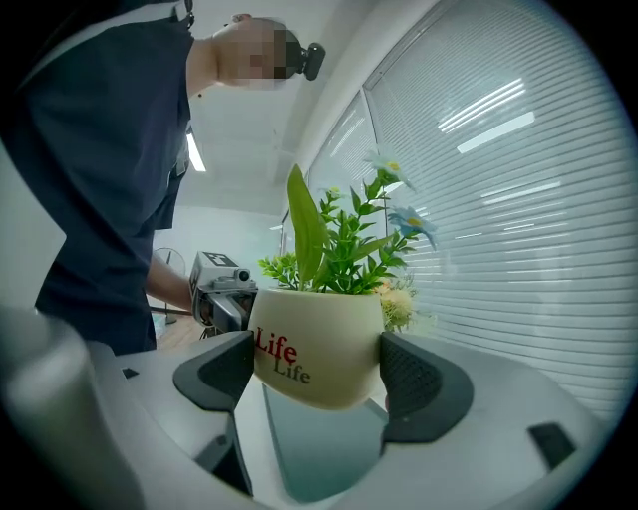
- measured depth of pixel x=282, y=315: 72 millimeters
- larger camera distance pixel x=260, y=338 or pixel x=421, y=272: pixel x=421, y=272
- direct distance pixel x=260, y=338–the cream pot at x=319, y=348: 35 millimeters
- the cream pot at x=319, y=348 depth estimate: 66 millimeters
- pixel x=437, y=206 depth estimate: 390 millimeters
- camera distance pixel x=421, y=161 minus pixel x=330, y=394: 388 millimeters
